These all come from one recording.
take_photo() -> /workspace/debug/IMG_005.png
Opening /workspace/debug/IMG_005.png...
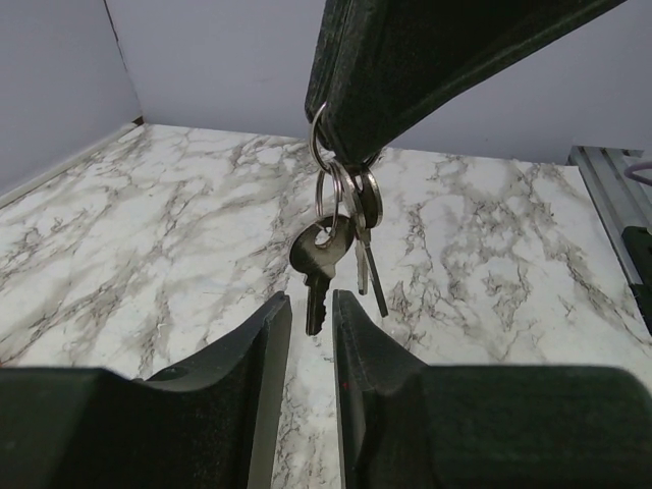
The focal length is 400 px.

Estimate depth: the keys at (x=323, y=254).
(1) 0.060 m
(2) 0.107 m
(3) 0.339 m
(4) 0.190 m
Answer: 2
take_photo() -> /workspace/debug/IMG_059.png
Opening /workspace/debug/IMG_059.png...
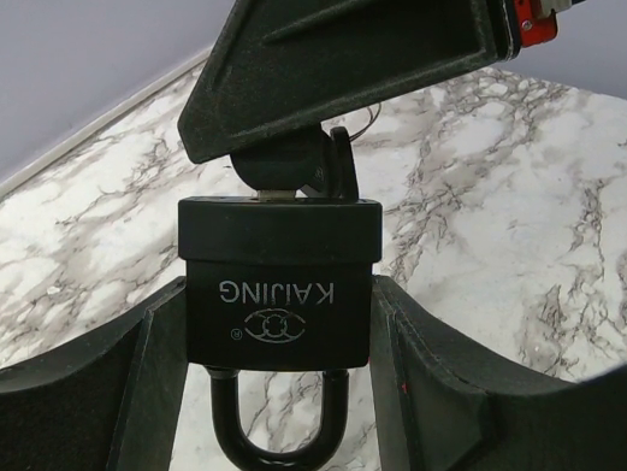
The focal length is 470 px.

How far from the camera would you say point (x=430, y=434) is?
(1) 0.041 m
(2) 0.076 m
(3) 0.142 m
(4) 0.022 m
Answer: 2
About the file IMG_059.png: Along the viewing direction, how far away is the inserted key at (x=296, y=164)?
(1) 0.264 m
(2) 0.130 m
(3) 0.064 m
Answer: 2
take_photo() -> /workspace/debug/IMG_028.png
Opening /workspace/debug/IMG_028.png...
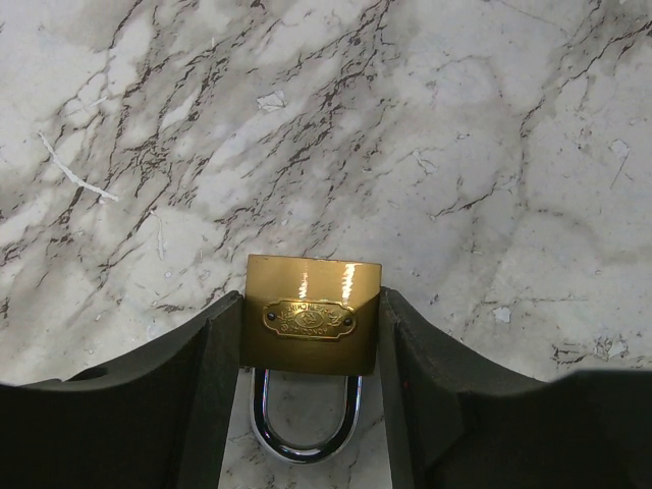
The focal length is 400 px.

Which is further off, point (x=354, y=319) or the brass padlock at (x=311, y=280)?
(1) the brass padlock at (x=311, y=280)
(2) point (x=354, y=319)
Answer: 1
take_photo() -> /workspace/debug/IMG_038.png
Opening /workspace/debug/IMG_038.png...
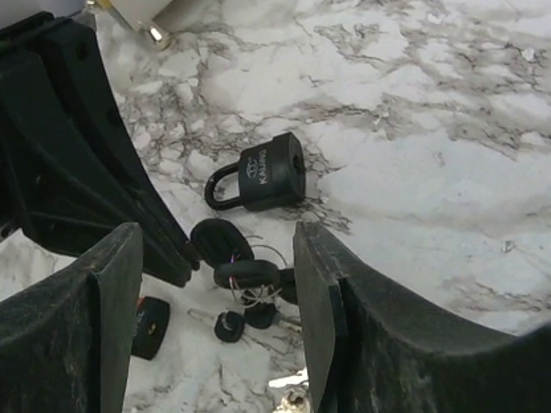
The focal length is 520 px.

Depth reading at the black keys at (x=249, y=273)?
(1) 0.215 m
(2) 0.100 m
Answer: 1
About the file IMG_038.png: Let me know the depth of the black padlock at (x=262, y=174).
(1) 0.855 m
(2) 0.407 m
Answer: 2
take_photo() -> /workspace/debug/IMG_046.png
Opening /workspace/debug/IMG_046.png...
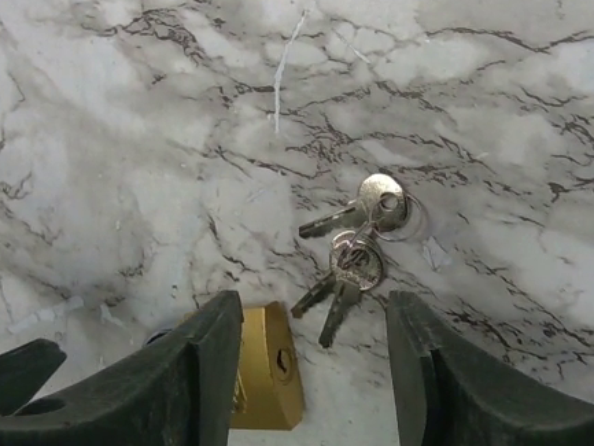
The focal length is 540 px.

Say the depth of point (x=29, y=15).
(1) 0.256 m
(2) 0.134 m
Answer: 1
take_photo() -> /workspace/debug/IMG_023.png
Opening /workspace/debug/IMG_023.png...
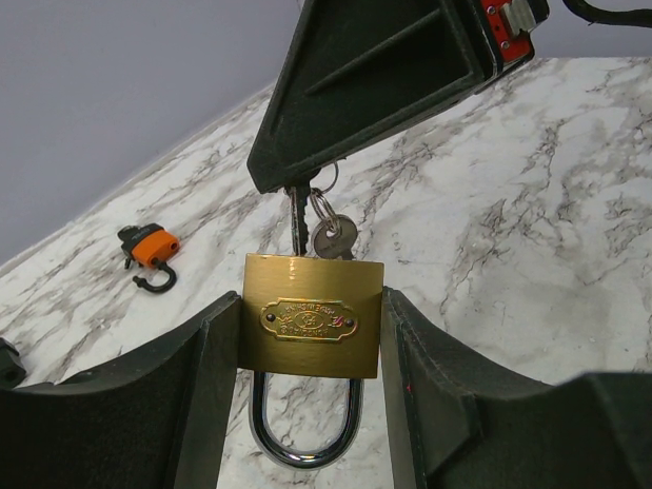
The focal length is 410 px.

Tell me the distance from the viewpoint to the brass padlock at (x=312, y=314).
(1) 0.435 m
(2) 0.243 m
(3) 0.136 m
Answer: 3
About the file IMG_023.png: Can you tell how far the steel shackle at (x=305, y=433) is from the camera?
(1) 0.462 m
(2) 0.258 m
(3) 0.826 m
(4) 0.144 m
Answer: 2
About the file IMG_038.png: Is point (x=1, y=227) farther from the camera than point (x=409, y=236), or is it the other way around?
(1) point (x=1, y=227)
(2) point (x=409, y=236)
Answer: 2
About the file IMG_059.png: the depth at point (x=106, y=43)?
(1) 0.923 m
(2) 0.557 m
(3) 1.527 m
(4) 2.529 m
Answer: 2
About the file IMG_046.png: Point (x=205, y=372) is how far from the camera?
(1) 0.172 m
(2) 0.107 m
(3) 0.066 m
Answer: 2
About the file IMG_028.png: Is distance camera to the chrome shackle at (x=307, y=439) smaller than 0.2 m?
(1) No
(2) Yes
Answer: 2
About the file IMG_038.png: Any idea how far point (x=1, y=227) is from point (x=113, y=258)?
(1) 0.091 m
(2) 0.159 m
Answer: 2
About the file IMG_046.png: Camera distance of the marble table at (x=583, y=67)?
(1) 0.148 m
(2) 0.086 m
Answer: 1
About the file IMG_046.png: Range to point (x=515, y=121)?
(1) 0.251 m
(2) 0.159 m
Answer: 2
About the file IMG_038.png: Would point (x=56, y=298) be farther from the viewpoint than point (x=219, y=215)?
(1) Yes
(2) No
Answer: 2
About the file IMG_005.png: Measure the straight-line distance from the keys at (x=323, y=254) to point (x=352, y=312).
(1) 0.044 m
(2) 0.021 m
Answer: 2
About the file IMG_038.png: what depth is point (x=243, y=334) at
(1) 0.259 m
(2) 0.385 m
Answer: 2
